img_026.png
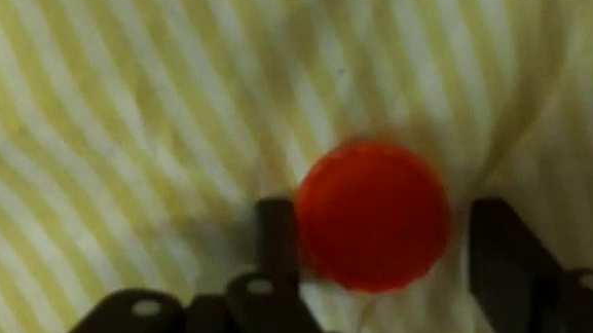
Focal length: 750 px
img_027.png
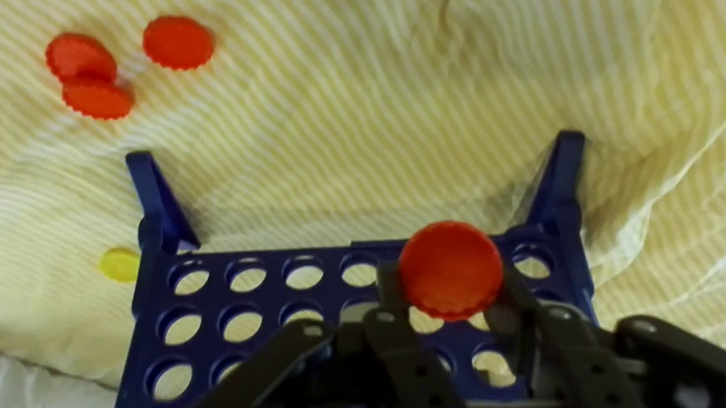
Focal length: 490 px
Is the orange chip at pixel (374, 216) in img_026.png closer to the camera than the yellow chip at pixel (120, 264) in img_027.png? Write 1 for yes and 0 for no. 1
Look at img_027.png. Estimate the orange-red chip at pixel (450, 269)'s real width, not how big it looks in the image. About 3.1 centimetres.
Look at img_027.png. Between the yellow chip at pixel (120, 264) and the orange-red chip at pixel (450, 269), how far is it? About 30.3 centimetres.
